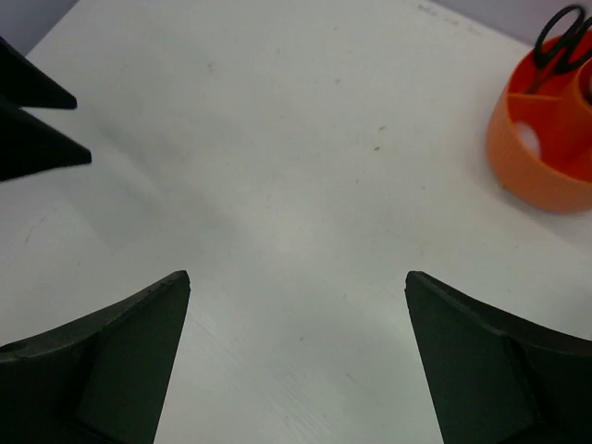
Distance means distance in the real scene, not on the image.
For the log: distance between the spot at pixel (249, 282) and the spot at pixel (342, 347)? Approx. 12.4 centimeters
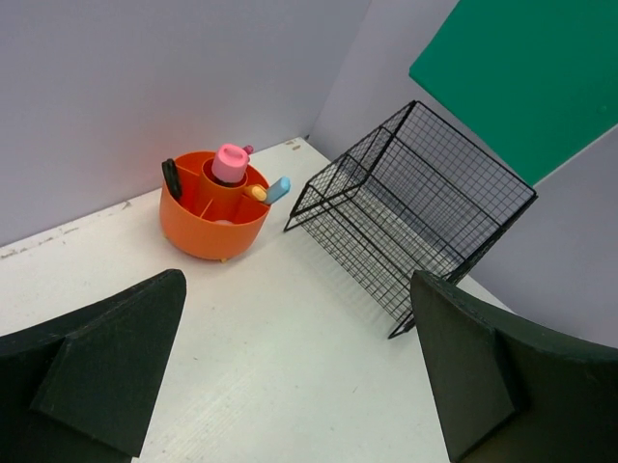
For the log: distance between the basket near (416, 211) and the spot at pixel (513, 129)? Approx. 33.6 centimeters
